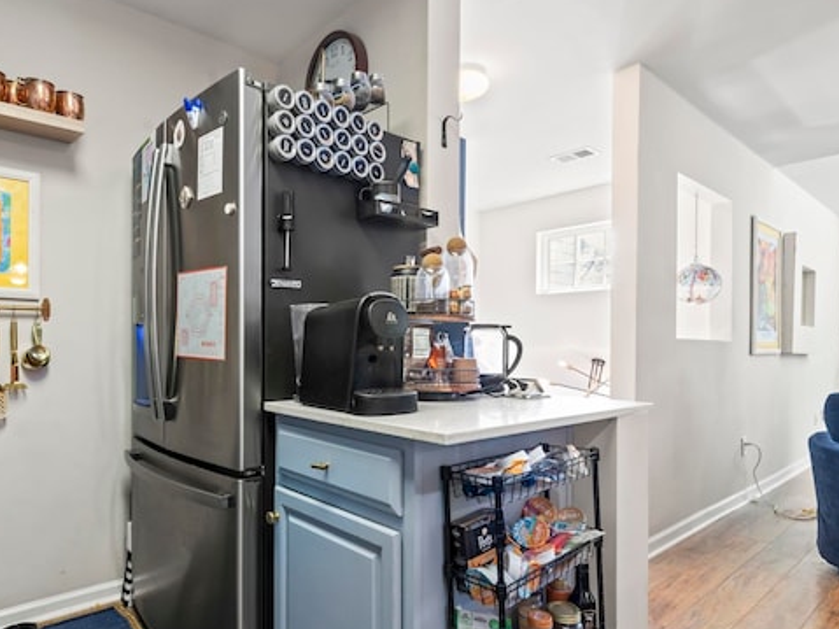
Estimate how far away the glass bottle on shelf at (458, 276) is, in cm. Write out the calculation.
Endpoints: (460, 235), (460, 313)
Physical size ≈ 24.5 cm
Size in the image = 313 - 235 = 78 px
Focal length ≈ 540 px
Distance from the camera = focal length * physical size / size in the image = 540 * 24.5 / 78 = 169.6 cm
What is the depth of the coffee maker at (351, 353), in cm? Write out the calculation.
Endpoints: (369, 293), (369, 415)
Physical size ≈ 30.0 cm
Size in the image = 415 - 293 = 122 px
Distance from the camera = focal length * physical size / size in the image = 540 * 30.0 / 122 = 132.8 cm
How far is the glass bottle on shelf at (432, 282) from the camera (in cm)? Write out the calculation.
Endpoints: (432, 251), (432, 313)
Physical size ≈ 18.6 cm
Size in the image = 313 - 251 = 62 px
Distance from the camera = focal length * physical size / size in the image = 540 * 18.6 / 62 = 162.0 cm
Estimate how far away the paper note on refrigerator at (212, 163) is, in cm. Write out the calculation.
Endpoints: (210, 131), (209, 197)
Physical size ≈ 19.6 cm
Size in the image = sqrt((210 - 209)^2 + (197 - 131)^2) = 66 px
Distance from the camera = focal length * physical size / size in the image = 540 * 19.6 / 66 = 160.4 cm
